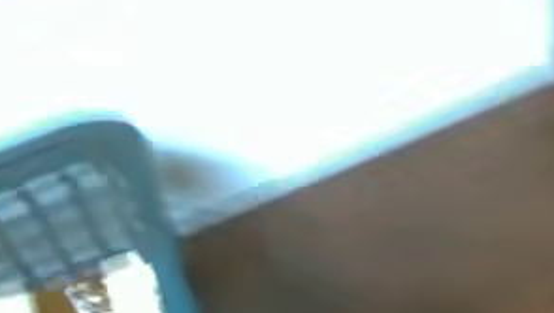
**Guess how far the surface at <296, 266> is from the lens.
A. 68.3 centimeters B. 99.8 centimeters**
A

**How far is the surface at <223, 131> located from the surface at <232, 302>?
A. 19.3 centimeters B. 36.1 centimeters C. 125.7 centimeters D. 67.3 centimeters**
A

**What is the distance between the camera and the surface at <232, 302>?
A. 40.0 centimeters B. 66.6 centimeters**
B

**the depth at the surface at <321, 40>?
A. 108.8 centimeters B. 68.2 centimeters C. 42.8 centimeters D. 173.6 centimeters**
B

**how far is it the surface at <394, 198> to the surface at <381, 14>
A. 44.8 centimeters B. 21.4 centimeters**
B

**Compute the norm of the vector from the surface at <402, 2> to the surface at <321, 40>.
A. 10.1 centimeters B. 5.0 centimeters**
A

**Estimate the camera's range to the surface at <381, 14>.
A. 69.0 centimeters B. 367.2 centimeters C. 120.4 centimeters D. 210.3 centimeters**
A

